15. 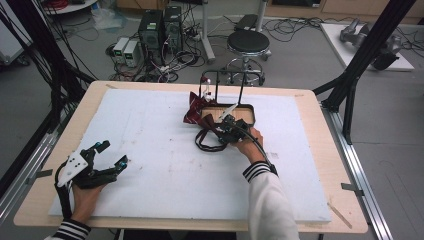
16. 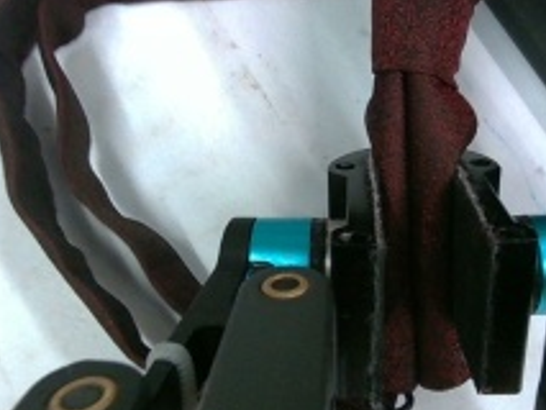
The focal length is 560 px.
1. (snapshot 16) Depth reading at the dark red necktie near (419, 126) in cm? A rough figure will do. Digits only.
8
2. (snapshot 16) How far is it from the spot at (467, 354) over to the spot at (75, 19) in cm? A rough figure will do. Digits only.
10
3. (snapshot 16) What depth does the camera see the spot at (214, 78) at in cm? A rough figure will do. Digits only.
12
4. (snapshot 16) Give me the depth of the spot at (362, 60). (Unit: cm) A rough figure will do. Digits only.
12
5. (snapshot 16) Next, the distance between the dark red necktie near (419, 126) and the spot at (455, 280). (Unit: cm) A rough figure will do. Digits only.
2
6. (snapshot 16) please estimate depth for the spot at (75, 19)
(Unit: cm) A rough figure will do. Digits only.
12
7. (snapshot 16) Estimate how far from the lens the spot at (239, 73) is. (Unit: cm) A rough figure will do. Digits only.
12
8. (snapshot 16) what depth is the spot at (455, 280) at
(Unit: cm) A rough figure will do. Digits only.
8
